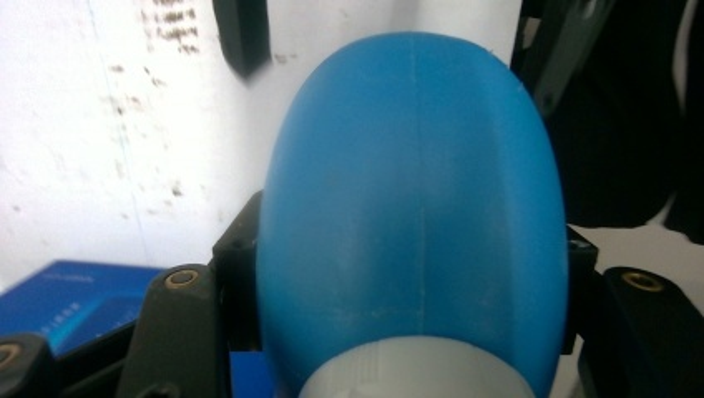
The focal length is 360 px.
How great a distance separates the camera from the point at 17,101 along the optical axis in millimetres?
283

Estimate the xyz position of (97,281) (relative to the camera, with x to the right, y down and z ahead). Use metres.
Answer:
(-0.221, 0.072, 0.311)

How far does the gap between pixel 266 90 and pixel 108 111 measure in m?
0.13

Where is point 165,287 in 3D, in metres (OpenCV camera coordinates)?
(-0.036, 0.018, 0.070)

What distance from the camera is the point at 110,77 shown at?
10.65 inches

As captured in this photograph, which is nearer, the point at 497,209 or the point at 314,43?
the point at 497,209

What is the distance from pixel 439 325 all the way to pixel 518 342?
0.01m

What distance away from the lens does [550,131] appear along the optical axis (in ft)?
1.22

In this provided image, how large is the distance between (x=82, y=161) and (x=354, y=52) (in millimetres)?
314

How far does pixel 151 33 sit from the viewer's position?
0.26 meters

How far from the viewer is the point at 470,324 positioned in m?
0.06

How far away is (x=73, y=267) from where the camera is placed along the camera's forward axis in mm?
326

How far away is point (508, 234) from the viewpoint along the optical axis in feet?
0.21

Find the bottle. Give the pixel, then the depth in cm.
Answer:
(414, 216), 6.4 cm

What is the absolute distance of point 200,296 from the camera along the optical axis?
0.07 metres

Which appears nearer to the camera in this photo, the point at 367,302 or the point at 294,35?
the point at 367,302

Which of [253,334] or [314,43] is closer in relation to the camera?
[253,334]
